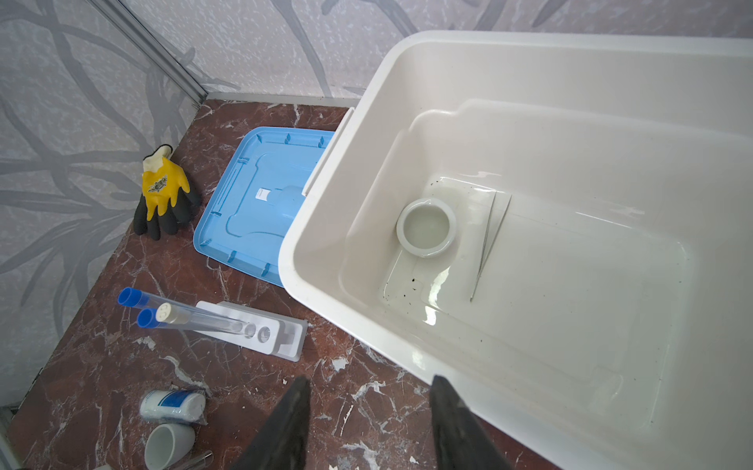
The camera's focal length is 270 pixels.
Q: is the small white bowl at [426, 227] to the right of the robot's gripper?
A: yes
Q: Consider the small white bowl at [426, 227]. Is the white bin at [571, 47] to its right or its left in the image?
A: right
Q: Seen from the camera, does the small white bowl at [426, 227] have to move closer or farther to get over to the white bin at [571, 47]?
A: closer
